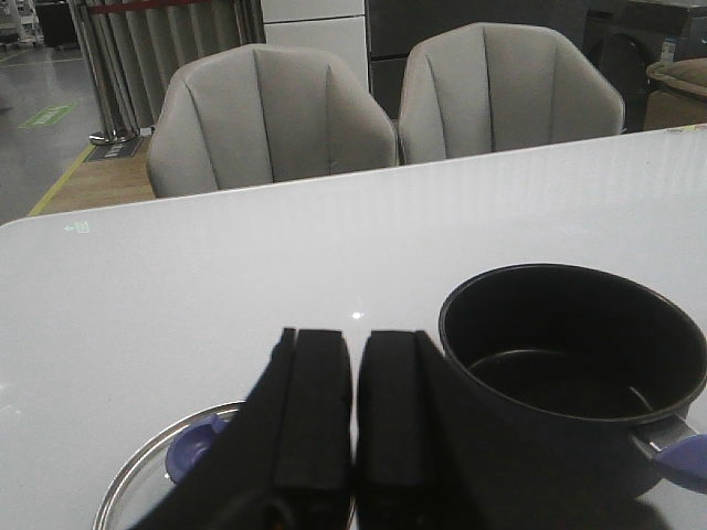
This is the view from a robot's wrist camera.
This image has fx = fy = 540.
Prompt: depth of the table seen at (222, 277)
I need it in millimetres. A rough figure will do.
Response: Around 639 millimeters.

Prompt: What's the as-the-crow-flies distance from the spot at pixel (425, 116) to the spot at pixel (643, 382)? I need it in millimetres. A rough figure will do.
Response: Around 824 millimeters.

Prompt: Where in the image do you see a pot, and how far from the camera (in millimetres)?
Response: (574, 377), 439 millimeters

